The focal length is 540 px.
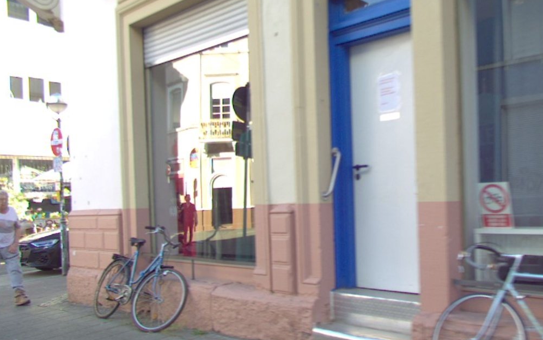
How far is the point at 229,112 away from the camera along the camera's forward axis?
30.1 feet

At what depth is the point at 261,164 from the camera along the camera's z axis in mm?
5083

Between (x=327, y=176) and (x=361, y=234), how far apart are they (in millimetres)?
599

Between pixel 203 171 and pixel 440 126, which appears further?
pixel 203 171

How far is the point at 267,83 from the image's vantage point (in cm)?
499

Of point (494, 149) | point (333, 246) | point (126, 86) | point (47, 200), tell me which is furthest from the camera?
point (47, 200)

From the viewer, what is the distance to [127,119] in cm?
687

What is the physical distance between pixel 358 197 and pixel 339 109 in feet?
2.51

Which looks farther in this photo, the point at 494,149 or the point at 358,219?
the point at 358,219

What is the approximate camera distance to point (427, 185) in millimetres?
4230

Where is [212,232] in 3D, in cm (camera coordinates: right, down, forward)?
(-68, 73, 652)

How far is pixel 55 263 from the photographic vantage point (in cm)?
1194

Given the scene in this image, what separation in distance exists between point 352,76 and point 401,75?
1.58 ft

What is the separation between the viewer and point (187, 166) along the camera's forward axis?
708 centimetres

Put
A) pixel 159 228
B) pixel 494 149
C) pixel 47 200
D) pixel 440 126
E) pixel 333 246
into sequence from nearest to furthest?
pixel 440 126, pixel 494 149, pixel 333 246, pixel 159 228, pixel 47 200

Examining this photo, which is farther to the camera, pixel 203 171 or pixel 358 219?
pixel 203 171

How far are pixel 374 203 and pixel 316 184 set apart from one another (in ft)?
1.74

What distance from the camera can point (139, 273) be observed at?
667 centimetres

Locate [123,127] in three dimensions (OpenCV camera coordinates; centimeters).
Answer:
(-177, -49, 688)

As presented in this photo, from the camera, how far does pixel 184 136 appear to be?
749 cm

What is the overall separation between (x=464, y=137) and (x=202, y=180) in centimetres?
399

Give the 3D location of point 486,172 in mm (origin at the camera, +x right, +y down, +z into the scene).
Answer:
(1611, 11, 3947)

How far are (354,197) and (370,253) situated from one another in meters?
0.49
